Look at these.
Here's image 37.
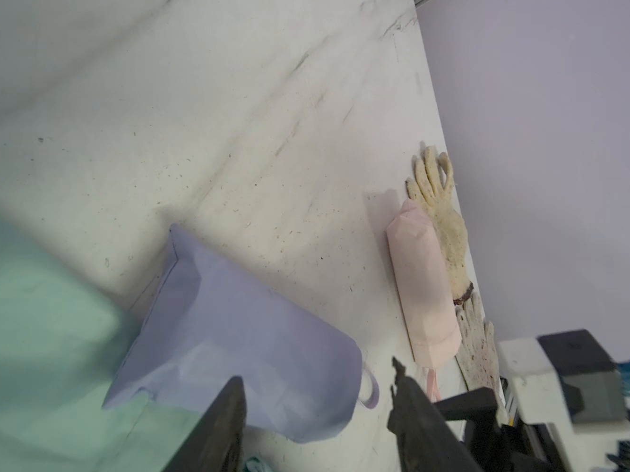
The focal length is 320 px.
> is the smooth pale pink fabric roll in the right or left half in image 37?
Right.
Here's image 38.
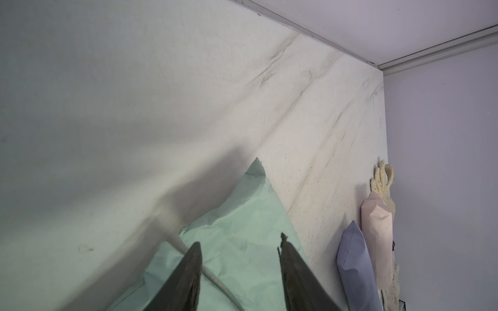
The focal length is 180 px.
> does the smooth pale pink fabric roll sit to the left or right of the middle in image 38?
Right.
